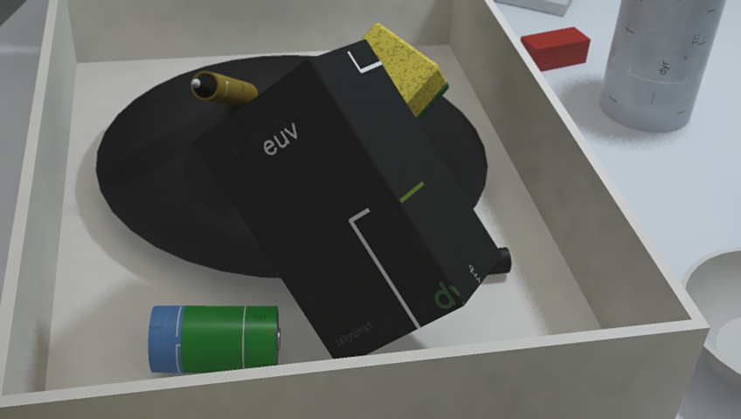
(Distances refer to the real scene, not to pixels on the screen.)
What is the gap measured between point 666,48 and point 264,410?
1.293 ft

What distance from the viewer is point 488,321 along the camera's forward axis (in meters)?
0.507

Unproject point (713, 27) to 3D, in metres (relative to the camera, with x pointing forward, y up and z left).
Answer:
(0.629, 0.122, -0.230)

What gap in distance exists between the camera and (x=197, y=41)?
0.710 m

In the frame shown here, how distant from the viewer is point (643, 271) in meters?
0.454

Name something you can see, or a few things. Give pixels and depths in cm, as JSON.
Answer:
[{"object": "box", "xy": [350, 202], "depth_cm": 42.0}, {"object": "marker", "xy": [222, 89], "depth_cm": 56.7}]

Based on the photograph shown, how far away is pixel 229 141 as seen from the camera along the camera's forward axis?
17.14 inches

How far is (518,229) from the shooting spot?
22.49 inches

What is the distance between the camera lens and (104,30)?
69.0cm

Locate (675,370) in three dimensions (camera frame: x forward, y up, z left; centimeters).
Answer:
(42.3, -7.3, -13.8)

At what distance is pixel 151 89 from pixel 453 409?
35.0 cm

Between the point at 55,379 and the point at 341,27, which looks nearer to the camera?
the point at 55,379

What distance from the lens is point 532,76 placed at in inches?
22.75

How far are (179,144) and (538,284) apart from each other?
0.250 meters

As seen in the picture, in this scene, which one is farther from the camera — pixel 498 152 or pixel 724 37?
pixel 724 37

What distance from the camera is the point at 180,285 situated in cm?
51.7

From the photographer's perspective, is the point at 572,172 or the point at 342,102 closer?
the point at 342,102

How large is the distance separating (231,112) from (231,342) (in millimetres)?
243
